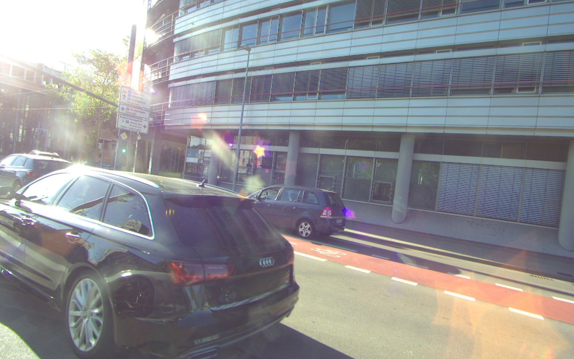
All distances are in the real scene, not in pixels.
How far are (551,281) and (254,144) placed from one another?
1533 centimetres

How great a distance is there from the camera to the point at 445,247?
1123 cm

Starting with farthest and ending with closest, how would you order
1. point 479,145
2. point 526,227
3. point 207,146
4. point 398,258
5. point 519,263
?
point 207,146 → point 479,145 → point 526,227 → point 519,263 → point 398,258

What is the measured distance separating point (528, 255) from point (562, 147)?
14.2 ft

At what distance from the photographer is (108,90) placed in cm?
4163

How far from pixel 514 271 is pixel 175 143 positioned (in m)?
27.3

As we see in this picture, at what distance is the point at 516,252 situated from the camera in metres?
11.6

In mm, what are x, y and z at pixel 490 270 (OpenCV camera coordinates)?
(5832, 2518, 8738)

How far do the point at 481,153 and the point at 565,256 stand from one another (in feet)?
15.3

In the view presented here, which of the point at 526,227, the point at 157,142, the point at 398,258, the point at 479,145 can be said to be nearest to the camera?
the point at 398,258

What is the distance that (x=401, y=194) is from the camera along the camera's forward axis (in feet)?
45.4

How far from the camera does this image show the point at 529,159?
12.4m

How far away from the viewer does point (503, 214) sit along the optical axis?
41.2ft

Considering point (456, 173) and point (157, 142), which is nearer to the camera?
point (456, 173)

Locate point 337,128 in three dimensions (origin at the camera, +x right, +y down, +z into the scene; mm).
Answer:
(2468, -2407, 15200)

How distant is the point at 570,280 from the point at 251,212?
34.8 feet

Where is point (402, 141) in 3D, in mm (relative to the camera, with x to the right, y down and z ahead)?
(5256, -1678, 14055)

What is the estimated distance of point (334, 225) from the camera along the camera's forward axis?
9.43m

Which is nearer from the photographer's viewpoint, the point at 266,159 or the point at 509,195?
the point at 509,195

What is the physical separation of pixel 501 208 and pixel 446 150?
316cm

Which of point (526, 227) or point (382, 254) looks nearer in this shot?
point (382, 254)

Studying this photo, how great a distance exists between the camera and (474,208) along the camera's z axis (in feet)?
42.8

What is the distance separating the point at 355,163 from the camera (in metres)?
16.1
